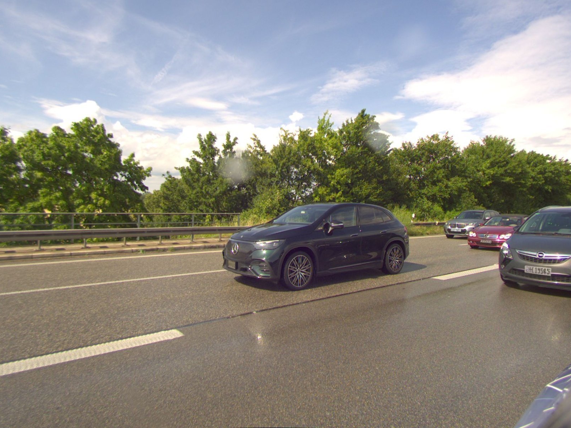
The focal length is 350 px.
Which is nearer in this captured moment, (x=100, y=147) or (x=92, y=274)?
(x=92, y=274)

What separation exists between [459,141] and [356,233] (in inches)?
1387

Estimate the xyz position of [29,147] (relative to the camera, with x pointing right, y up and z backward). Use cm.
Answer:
(-1264, 316, -1704)

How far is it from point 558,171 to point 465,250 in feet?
147

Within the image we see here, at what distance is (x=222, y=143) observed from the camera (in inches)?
937

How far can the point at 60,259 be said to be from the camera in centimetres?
1024

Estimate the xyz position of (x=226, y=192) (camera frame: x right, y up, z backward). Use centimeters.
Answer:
(-447, 160, -2671)

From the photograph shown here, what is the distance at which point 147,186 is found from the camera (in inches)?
918

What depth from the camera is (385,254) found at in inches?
326

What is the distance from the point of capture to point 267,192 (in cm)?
2195

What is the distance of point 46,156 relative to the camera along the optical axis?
16.6m

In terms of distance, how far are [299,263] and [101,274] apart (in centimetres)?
456

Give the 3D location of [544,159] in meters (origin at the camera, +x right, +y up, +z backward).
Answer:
(34.03, 6.89, -47.71)

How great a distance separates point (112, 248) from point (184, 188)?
13.4 meters

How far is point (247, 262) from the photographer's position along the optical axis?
6796mm

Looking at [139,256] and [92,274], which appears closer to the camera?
[92,274]

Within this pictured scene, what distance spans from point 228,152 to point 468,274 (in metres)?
18.6

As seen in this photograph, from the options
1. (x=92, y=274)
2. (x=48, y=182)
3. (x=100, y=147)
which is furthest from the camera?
(x=100, y=147)

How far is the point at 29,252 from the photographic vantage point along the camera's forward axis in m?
10.8

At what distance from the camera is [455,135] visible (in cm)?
3577

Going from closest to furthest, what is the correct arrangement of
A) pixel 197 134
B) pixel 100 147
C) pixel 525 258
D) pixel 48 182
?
pixel 525 258 → pixel 48 182 → pixel 100 147 → pixel 197 134

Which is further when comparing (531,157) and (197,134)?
(531,157)

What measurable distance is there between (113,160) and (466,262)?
20061 millimetres
